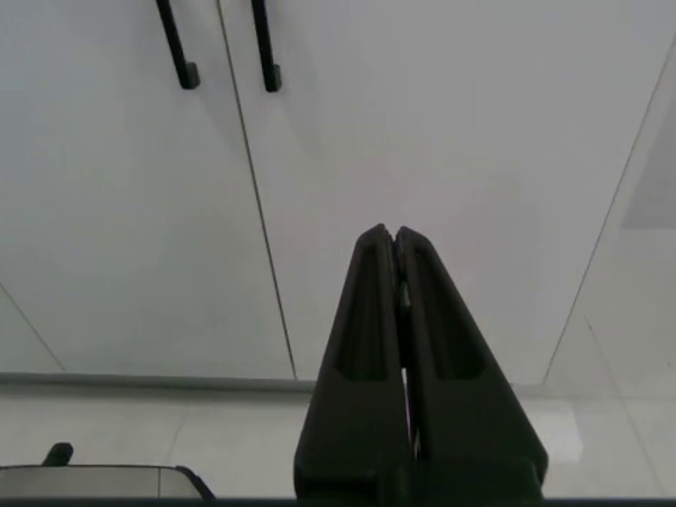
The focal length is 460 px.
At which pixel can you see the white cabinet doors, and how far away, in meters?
(406, 113), 0.419 meters

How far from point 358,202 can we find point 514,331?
307 millimetres

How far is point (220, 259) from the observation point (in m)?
0.583

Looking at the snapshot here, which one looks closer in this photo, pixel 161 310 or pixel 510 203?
pixel 510 203

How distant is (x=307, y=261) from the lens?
554 millimetres

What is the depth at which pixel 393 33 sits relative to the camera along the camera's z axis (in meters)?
0.376

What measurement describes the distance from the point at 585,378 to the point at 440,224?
1.651 feet

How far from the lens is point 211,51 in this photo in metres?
0.404

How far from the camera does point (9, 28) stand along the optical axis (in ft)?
1.383

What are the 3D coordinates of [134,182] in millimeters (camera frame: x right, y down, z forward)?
(-224, -78, 512)

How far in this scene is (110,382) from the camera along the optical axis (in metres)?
0.865

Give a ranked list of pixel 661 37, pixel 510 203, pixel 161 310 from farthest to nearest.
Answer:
1. pixel 161 310
2. pixel 510 203
3. pixel 661 37

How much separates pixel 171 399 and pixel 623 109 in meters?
0.818

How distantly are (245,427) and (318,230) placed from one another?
1.444 feet

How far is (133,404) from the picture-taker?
0.836 metres

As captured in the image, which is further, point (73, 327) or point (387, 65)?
point (73, 327)

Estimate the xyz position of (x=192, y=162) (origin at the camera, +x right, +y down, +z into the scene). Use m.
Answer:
(-0.152, -0.095, 0.485)

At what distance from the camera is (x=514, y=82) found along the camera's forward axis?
0.399m
